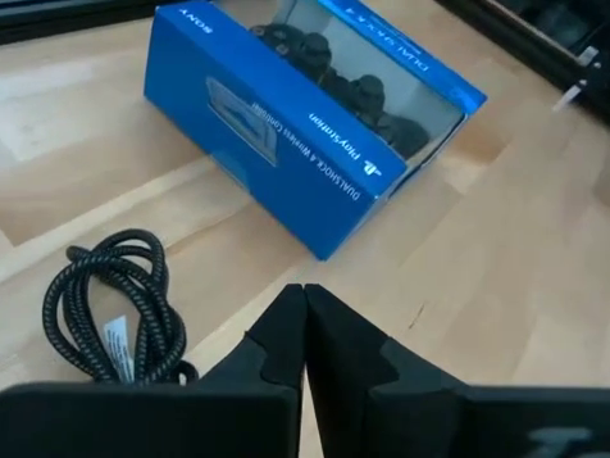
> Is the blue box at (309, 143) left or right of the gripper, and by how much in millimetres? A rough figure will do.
16 right
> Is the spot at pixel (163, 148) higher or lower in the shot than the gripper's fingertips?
higher
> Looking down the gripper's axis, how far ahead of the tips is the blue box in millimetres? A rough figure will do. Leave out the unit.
130
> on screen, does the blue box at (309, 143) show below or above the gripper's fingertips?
above
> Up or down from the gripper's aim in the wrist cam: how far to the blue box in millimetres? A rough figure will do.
26 up
